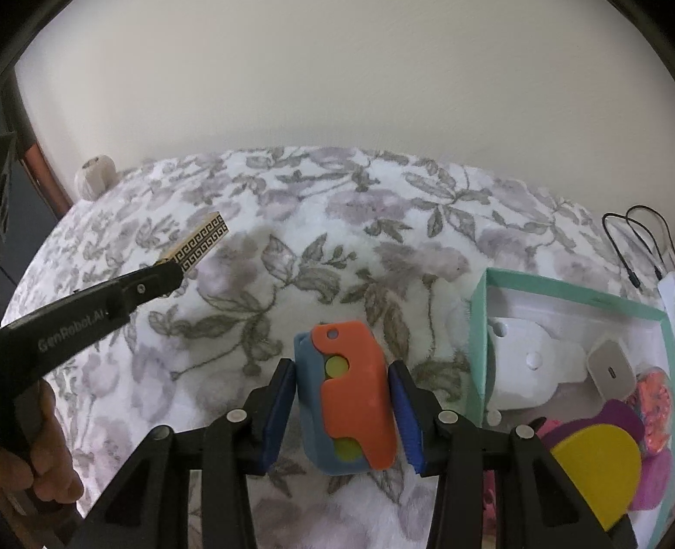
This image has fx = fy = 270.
Please tell me the depth of the spot at x=547, y=373 as seen from the camera.
Answer: 10.5 centimetres.
I need to know: is the spot at x=369, y=288 nearer the camera than the spot at x=300, y=441 is? Write 1 for yes and 0 for no.
Answer: 0
I need to know: is the spot at x=344, y=445 nearer the camera than the spot at x=376, y=344 is? Write 1 for yes and 0 for no.
Answer: 1
Report the depth value at the spot at x=314, y=184.
Answer: 26.0 centimetres.
what's the real distance the spot at x=376, y=344 to the spot at x=547, y=373
Answer: 10.1 centimetres.
how far is the spot at x=314, y=184 from the spot at x=130, y=268 in real life
Answer: 21.7 centimetres.
